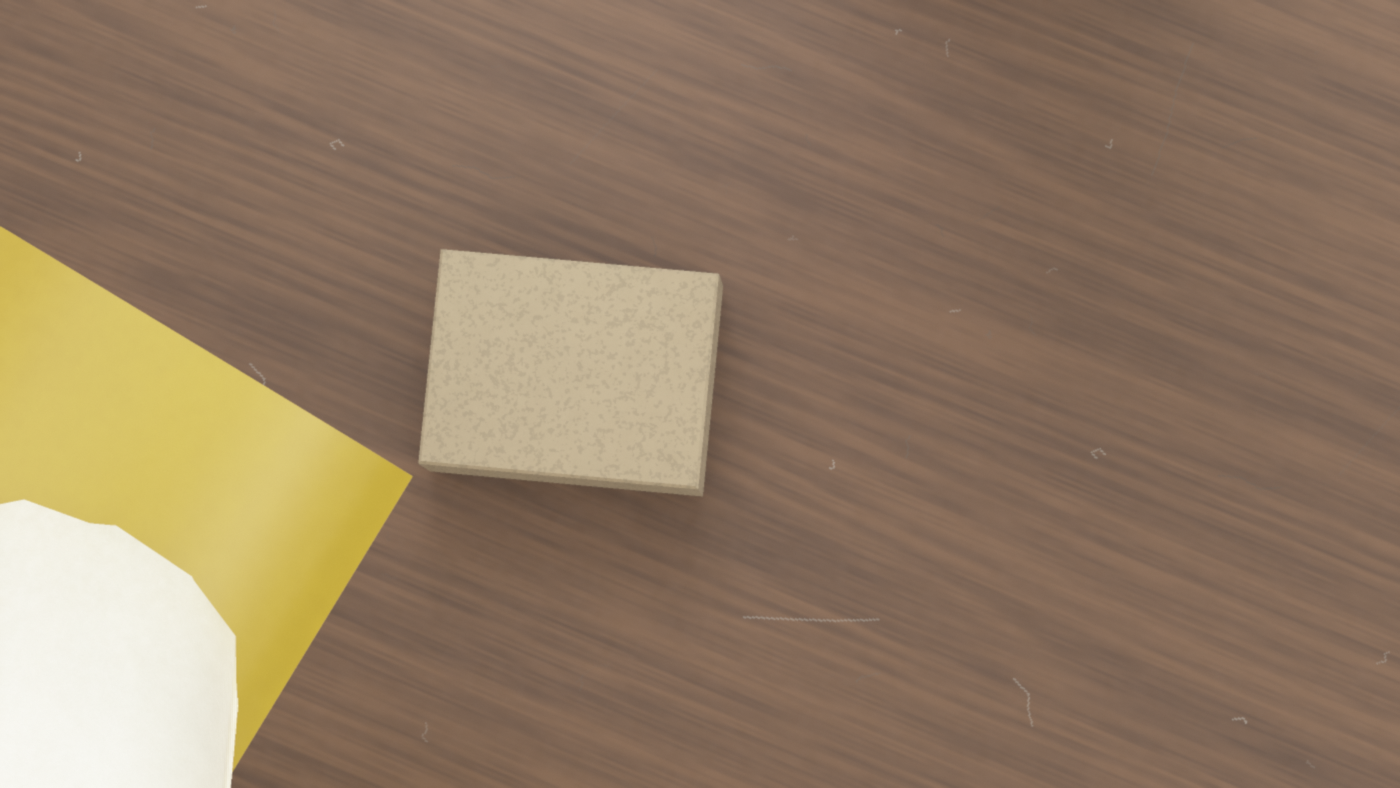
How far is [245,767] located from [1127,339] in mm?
272

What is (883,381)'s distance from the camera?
1000 millimetres

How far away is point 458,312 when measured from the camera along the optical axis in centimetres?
98.2

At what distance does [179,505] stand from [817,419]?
1.063 ft

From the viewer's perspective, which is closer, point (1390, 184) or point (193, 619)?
point (193, 619)

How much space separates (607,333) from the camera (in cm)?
97.9

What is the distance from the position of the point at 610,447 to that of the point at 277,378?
10.2 centimetres

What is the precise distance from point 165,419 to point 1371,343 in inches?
16.20

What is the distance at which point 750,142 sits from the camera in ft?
3.31

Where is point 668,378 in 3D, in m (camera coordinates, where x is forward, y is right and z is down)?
(0.977, -0.009, -0.004)

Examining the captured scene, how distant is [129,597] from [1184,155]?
0.41m

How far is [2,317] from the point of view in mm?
712

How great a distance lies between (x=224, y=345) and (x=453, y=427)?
0.254 ft

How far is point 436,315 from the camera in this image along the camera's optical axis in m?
0.98

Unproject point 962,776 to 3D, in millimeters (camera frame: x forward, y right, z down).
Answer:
(988, 72, 105)

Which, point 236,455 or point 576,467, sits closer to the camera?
point 236,455

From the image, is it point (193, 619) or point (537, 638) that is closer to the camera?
point (193, 619)

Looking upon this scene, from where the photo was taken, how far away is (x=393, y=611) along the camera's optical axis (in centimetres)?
100.1

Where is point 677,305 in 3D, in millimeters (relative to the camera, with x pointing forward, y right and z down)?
(979, -6, -24)

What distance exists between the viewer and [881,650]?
0.99 m

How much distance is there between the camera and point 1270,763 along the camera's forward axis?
0.98 metres
